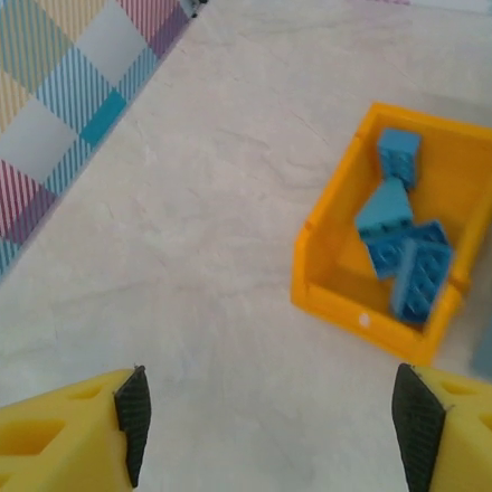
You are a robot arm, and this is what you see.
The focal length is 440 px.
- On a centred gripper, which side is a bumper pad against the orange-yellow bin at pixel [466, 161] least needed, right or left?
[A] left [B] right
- A
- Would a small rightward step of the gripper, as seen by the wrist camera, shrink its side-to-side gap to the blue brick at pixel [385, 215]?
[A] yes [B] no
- A
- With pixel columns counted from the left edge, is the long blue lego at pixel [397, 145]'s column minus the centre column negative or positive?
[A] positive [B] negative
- A
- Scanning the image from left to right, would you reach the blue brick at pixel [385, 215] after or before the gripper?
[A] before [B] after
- B
